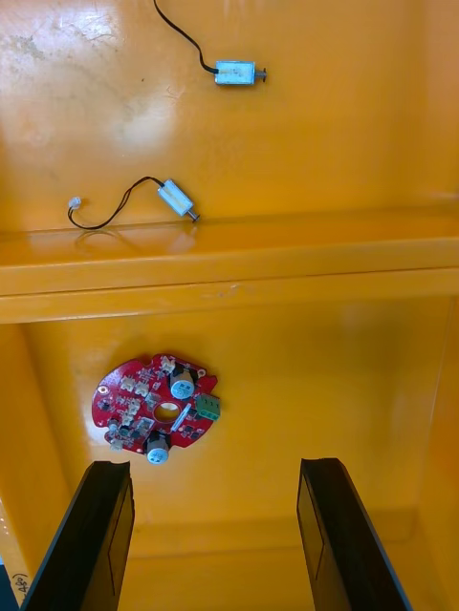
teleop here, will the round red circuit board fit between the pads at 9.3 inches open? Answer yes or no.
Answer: Yes
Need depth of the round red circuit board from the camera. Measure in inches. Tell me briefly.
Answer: 10.7 inches or so.
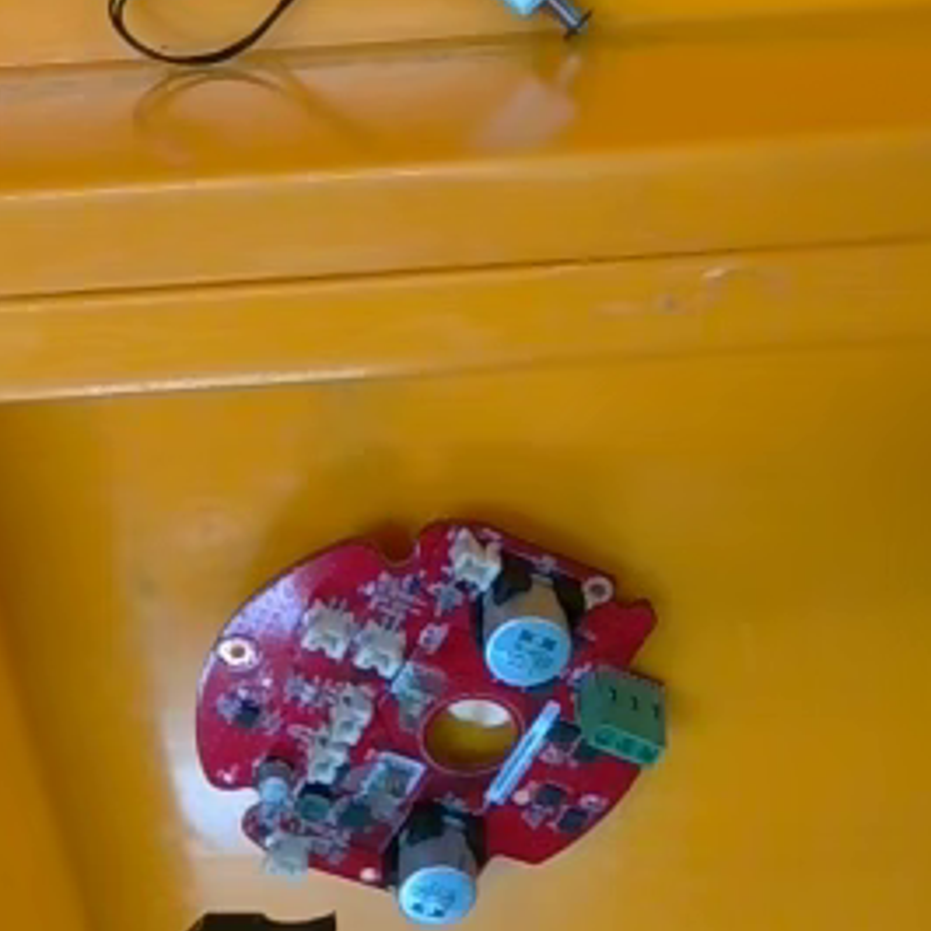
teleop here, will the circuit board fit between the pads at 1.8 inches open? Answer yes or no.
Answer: No
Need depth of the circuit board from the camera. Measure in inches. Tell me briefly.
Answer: 10.7 inches or so.
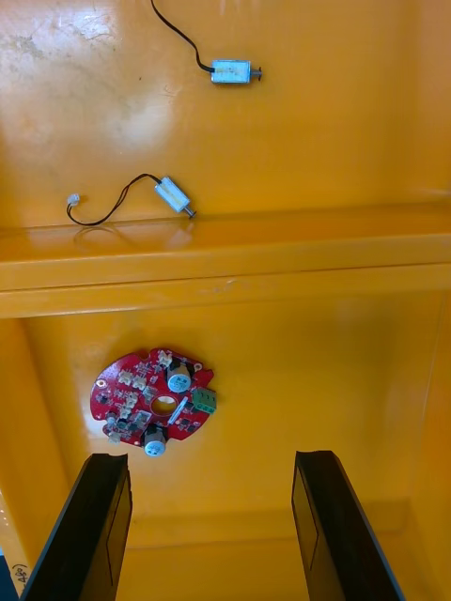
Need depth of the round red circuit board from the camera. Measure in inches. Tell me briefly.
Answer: 10.7 inches or so.
